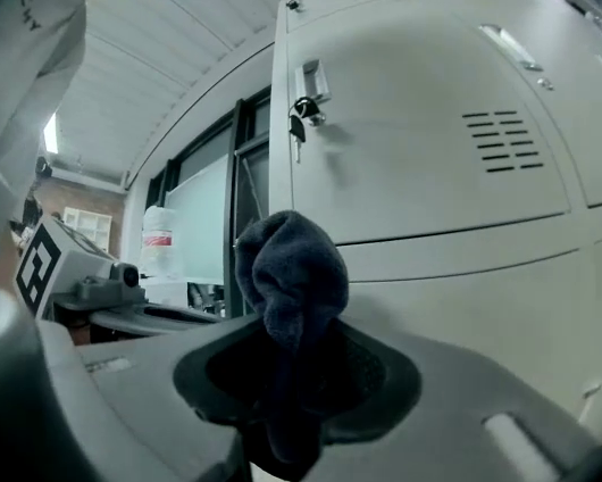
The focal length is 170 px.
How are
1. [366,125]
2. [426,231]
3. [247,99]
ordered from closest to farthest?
[426,231] → [366,125] → [247,99]

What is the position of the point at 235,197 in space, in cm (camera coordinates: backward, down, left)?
(-131.4, -35.2, 53.3)

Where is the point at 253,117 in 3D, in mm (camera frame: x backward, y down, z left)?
(-1551, -1325, 511)

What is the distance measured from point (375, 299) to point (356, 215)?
2.76 inches

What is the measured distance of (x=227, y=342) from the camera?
0.221ft

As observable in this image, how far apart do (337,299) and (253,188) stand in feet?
4.82

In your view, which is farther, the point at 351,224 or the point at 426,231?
the point at 351,224

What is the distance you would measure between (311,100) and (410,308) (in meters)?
0.20

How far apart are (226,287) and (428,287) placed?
133.2cm

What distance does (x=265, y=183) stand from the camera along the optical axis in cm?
134.1

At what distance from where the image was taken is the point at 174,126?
1657 millimetres

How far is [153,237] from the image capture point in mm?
891

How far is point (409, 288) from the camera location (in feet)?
0.38

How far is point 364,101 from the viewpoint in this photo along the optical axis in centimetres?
14.1

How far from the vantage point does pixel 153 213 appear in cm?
90.5

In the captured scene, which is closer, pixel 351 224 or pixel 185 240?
pixel 351 224

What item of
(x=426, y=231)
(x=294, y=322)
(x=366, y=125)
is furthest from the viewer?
(x=366, y=125)

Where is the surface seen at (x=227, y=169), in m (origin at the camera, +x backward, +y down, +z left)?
(-1.339, -0.608, 0.635)

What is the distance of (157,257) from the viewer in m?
0.90

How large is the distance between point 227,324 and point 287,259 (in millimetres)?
48

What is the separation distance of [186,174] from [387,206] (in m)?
2.77

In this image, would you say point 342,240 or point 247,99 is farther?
point 247,99

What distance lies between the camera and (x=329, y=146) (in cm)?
15.7
